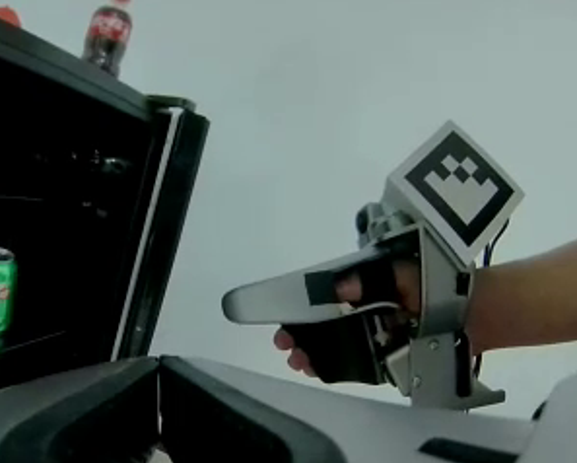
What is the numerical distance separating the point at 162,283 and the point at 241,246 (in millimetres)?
306

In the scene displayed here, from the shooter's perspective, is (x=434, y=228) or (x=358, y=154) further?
(x=358, y=154)

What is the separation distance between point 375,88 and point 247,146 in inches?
13.34

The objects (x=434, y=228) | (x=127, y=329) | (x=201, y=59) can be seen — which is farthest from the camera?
(x=201, y=59)

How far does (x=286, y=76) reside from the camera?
0.679 m

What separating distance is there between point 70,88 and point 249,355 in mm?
725

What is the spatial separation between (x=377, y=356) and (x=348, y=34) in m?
0.727

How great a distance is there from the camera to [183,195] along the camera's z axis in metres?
0.409

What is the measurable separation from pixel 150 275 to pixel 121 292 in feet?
0.181

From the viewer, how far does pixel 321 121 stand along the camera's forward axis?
2.282 feet

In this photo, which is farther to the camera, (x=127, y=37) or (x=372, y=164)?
(x=372, y=164)

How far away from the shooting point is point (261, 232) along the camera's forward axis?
0.716 meters

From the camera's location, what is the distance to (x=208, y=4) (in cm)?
64.0

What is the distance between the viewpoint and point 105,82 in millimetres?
259

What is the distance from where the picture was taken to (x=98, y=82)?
0.247m

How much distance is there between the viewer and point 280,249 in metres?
0.722

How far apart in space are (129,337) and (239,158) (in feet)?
1.542

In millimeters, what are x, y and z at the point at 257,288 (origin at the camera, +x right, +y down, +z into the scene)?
(-18, 36, 185)

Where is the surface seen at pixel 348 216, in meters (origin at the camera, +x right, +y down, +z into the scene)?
(0.139, -0.033, 0.722)

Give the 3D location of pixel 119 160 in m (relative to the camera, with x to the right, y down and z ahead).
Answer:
(-0.236, -0.104, 0.364)

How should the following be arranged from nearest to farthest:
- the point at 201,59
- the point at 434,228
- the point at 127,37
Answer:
the point at 434,228
the point at 127,37
the point at 201,59

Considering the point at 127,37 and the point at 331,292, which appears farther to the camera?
the point at 127,37

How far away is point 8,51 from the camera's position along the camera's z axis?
138 millimetres
